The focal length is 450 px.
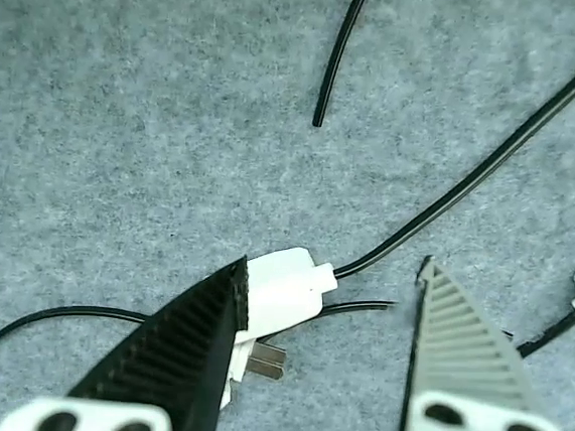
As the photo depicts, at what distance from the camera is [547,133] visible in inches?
6.71

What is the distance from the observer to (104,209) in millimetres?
181

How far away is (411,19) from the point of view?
6.06 inches

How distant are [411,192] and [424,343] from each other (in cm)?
9.4

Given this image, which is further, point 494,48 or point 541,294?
point 541,294

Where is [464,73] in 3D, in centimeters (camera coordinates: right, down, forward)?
(6.2, -5.0, 16.1)

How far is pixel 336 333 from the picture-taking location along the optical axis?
0.684 ft

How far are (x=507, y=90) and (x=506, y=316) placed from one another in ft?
0.328

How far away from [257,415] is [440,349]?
161mm

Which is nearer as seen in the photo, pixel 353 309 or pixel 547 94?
pixel 547 94

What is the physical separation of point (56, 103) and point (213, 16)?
6.6 centimetres

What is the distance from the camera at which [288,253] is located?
18.5 centimetres

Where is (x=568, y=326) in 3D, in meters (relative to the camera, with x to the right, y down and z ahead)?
(0.124, 0.049, 0.206)

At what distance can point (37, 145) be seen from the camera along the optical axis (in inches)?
6.69

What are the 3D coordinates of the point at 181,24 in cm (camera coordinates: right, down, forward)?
(-3.6, -6.5, 15.3)

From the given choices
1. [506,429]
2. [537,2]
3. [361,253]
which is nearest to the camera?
[506,429]

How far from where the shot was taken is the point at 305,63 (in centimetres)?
15.9

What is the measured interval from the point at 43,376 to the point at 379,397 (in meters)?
0.162

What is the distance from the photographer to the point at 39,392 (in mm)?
221

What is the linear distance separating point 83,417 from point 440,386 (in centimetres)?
6.1

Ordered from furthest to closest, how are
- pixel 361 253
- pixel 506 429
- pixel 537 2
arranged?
1. pixel 361 253
2. pixel 537 2
3. pixel 506 429

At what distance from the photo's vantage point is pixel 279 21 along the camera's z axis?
0.504 feet

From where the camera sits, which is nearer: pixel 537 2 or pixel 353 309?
pixel 537 2
